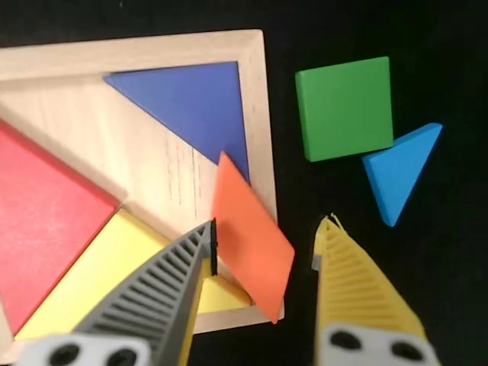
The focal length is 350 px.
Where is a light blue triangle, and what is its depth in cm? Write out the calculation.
Position in the image: (400, 171)
Opposite edges: (371, 153), (419, 177)
Apparent size = √((419 − 371)² + (177 − 153)²) = 54 px
Actual size ≈ 2.4 cm
Depth = focal length × actual size / apparent size = 350 × 2.4 / 54 = 15.6 cm
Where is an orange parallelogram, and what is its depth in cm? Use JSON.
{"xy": [248, 237], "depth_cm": 14.8}
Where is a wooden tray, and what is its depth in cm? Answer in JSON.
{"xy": [153, 49], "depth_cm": 12.7}
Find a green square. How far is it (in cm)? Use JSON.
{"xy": [345, 107], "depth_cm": 13.7}
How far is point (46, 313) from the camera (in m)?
0.146
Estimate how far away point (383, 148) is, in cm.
14.6
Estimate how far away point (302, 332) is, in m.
0.169
